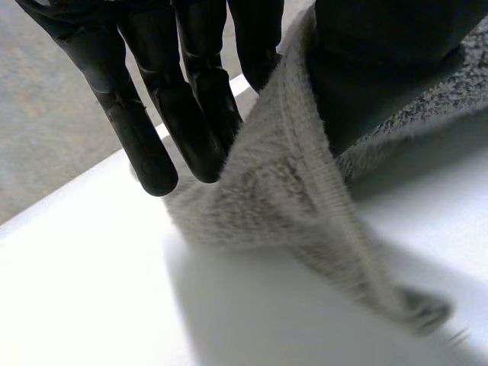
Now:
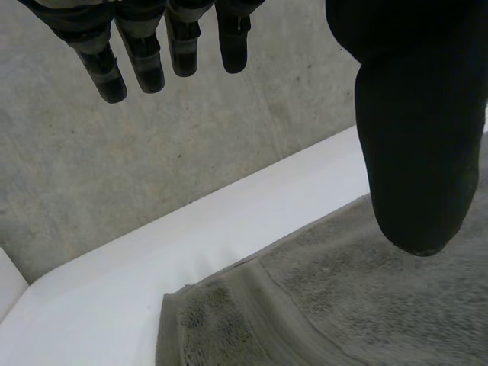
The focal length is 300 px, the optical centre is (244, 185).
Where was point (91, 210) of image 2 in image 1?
[14, 169]
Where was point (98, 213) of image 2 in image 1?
[22, 172]
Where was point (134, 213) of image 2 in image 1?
[62, 167]
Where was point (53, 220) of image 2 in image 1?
out of view
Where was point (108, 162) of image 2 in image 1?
[19, 117]
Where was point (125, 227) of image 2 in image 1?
[56, 182]
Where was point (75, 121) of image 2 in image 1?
out of view
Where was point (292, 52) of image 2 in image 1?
out of view
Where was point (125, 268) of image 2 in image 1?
[47, 215]
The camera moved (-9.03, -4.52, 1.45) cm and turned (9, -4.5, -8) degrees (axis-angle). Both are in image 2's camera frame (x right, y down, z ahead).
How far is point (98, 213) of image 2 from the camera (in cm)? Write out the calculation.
Match in image 1: (22, 172)
Lens distortion: small
Corrected for the turn = (22, 172) rotated by (-9, 4.5, 8) degrees = (57, 191)
Parallax in x = 57 − 98 = -41 px
Pixels from centre = 57 − 244 = -187 px
Depth = (focal length × move right − pixels from centre × move ahead) / parallax = (300 × (-9.03) − (-187) × 1.45) / (-41) = (-2709 − (-271.15)) / (-41) = -2437.85 / (-41) = 59.5 cm
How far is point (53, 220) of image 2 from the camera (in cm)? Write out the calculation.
Match in image 1: out of view, so can't triangulate
Depth by eye ≈ 56.1 cm
